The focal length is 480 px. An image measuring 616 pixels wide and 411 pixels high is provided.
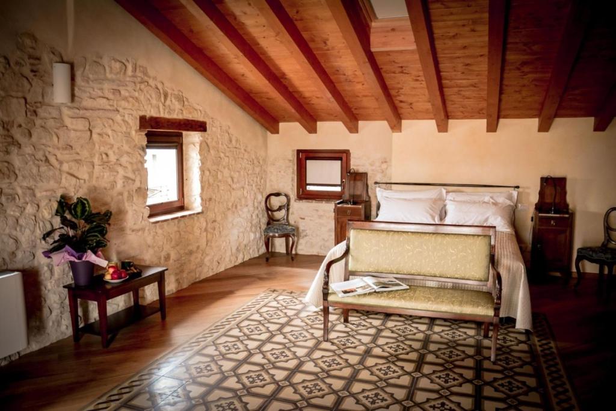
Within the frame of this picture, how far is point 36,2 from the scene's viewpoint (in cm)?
369

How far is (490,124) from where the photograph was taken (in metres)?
5.98

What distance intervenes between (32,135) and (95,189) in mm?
728

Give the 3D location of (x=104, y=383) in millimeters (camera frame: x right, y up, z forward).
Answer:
(-1403, -1223, 3289)

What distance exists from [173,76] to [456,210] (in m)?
3.64

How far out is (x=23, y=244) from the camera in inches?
146

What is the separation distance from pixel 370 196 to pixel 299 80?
1996 millimetres

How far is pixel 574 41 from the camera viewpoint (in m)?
4.04

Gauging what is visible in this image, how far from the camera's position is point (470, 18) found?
4.15 metres

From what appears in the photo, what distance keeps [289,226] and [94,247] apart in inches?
128

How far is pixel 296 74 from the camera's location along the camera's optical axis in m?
5.59

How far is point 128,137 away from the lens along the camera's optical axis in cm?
460

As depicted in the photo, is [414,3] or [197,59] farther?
[197,59]

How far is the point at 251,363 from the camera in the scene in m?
3.53

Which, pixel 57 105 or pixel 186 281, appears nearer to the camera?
pixel 57 105

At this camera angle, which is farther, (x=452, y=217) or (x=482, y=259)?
(x=452, y=217)

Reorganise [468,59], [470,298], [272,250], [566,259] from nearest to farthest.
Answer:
[470,298]
[468,59]
[566,259]
[272,250]

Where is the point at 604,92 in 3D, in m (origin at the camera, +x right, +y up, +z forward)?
(3.22, 1.23, 5.18)

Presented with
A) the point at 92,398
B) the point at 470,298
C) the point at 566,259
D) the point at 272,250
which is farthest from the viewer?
the point at 272,250

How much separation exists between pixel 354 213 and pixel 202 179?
2076mm

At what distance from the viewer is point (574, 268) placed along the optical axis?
19.9 ft

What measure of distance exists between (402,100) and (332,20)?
5.91 ft

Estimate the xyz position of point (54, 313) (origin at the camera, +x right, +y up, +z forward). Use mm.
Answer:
(-2096, -890, 3947)
